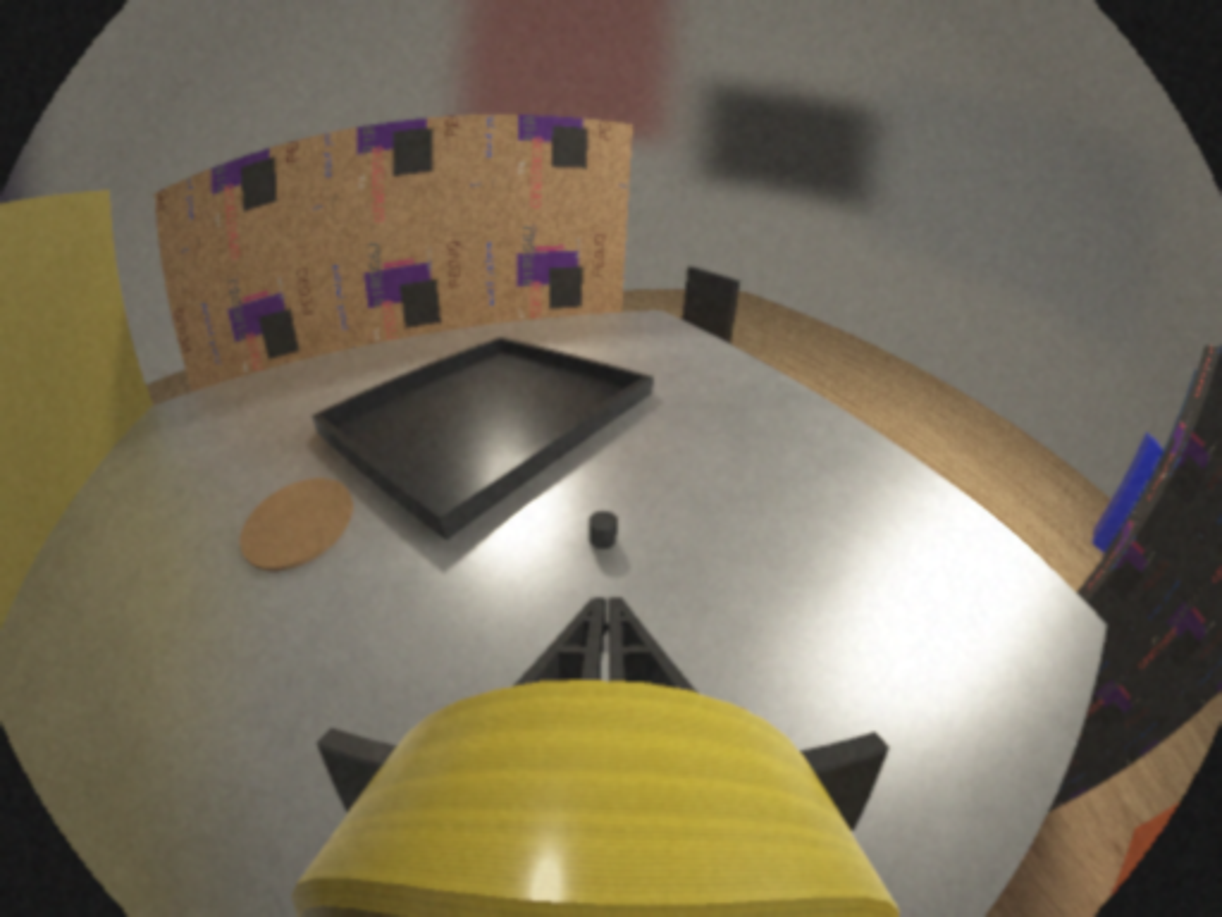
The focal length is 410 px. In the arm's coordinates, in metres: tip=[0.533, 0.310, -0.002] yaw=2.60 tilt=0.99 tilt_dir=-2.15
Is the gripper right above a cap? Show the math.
Cap: at (602, 528)
Where the gripper would land if it went straight down: (601, 683)
Error right in the image ~ -0.002 m
Error up in the image ~ 0.090 m
Image right, in the arm's axes = (cos(yaw), sin(yaw)) = (cos(2.60), sin(2.60)) = (-0.857, 0.516)
Image up, in the arm's axes = (-sin(yaw), cos(yaw)) = (-0.516, -0.857)
Move = error right * image right + error up * image up = -0.002 * (-0.857, 0.516) + 0.090 * (-0.516, -0.857) = (-0.045, -0.078) m
Target = tip + move = (0.533, 0.310) + (-0.045, -0.078) = (0.488, 0.232) m
Distance to move = sqrt((-0.045)**2 + (-0.078)**2) = 0.090 m
Lined up (within 0.02 m)? 0.090 >= 0.02, so no
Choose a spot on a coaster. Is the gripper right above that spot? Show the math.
Coaster: at (297, 524)
Where the gripper would land if it went straight down: (601, 683)
Error right in the image ~ -0.220 m
Error up in the image ~ 0.083 m
Image right, in the arm's axes = (cos(yaw), sin(yaw)) = (cos(2.60), sin(2.60)) = (-0.857, 0.516)
Image up, in the arm's axes = (-sin(yaw), cos(yaw)) = (-0.516, -0.857)
Move = error right * image right + error up * image up = -0.220 * (-0.857, 0.516) + 0.083 * (-0.516, -0.857) = (0.146, -0.185) m
Target = tip + move = (0.533, 0.310) + (0.146, -0.185) = (0.679, 0.125) m
Distance to move = sqrt(0.146**2 + (-0.185)**2) = 0.236 m
Lined up (within 0.02 m)? 0.236 >= 0.02, so no
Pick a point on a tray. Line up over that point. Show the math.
Tray: at (476, 426)
Where the gripper would land if it went straight down: (601, 683)
Error right in the image ~ -0.116 m
Error up in the image ~ 0.228 m
Image right, in the arm's axes = (cos(yaw), sin(yaw)) = (cos(2.60), sin(2.60)) = (-0.857, 0.516)
Image up, in the arm's axes = (-sin(yaw), cos(yaw)) = (-0.516, -0.857)
Move = error right * image right + error up * image up = -0.116 * (-0.857, 0.516) + 0.228 * (-0.516, -0.857) = (-0.018, -0.255) m
Target = tip + move = (0.533, 0.310) + (-0.018, -0.255) = (0.515, 0.055) m
Distance to move = sqrt((-0.018)**2 + (-0.255)**2) = 0.256 m
Lined up already (within 0.02 m)? 0.256 >= 0.02, so no
